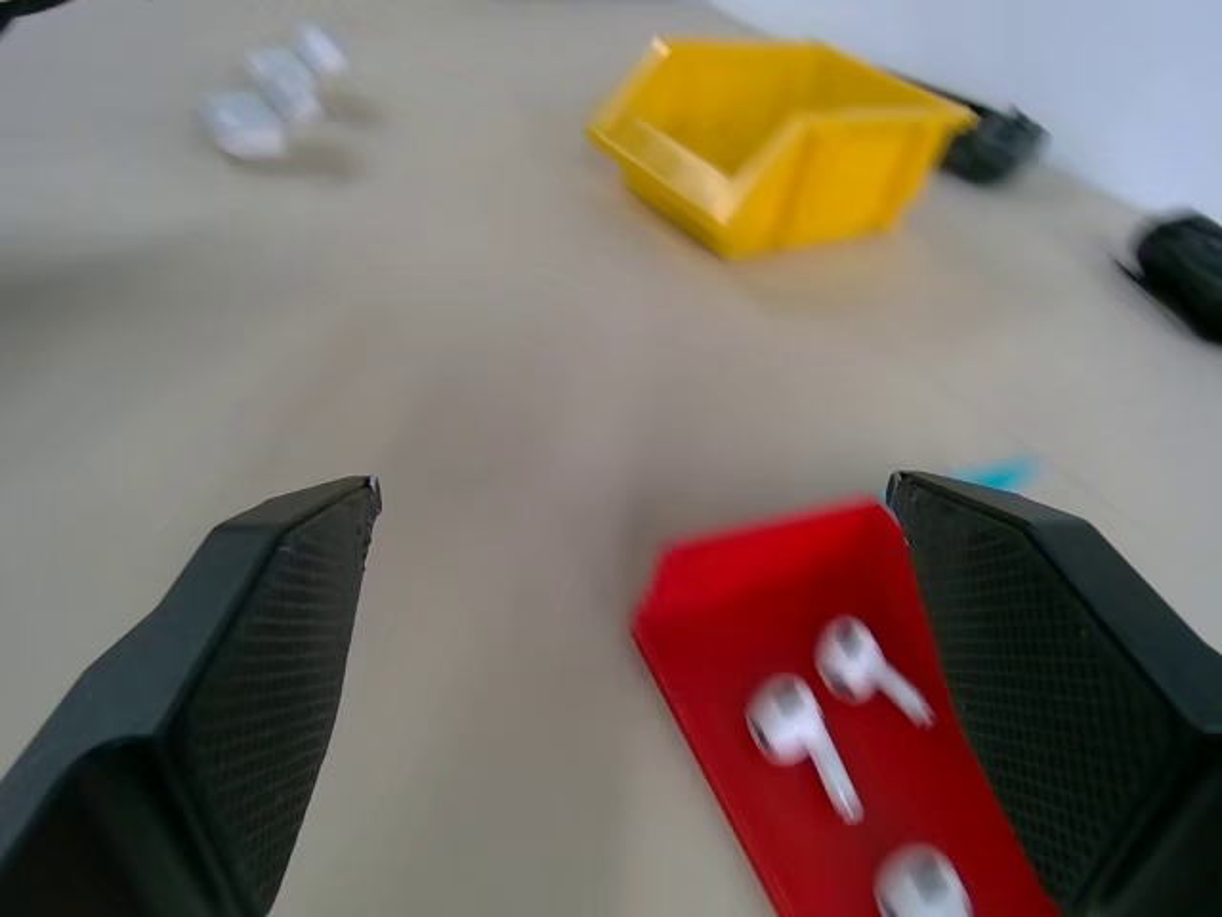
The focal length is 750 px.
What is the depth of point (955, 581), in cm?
8.6
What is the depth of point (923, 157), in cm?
44.0
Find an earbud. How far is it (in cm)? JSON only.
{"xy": [787, 725], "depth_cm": 19.7}
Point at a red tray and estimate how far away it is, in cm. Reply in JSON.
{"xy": [722, 625], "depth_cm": 22.7}
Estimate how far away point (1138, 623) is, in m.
0.063
